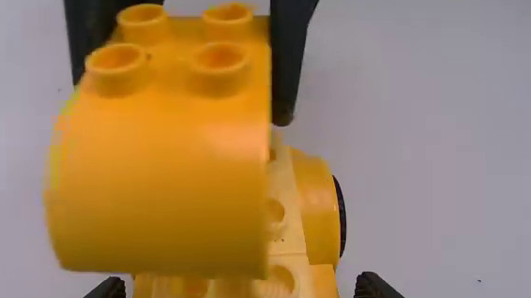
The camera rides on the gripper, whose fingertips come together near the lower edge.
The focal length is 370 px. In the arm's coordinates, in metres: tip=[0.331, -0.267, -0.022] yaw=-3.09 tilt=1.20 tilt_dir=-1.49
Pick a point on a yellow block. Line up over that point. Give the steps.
Yellow block: pixel (157, 190)
Spot straight below the gripper: (240, 296)
Error right in the image ≈ -0.007 m
Error up in the image ≈ -0.008 m, ignoring height (the point only appears above the landing spot because of the viewpoint)
Image right, in the arm's axes = (cos(yaw), sin(yaw)) = (cos(-3.09), sin(-3.09)) = (-0.999, -0.052)
Image up, in the arm's axes = (-sin(yaw), cos(yaw)) = (0.052, -0.999)
Move = error right × image right + error up × image up = -0.007 × (-0.999, -0.052) + (-0.008) × (0.052, -0.999) = (0.007, 0.008) m
Target = tip + move = (0.331, -0.267) + (0.007, 0.008) = (0.338, -0.259) m
Distance to move = √(0.007² + 0.008²) = 0.011 m
Lined up before the move (within 0.02 m)? 0.011 < 0.02, so yes
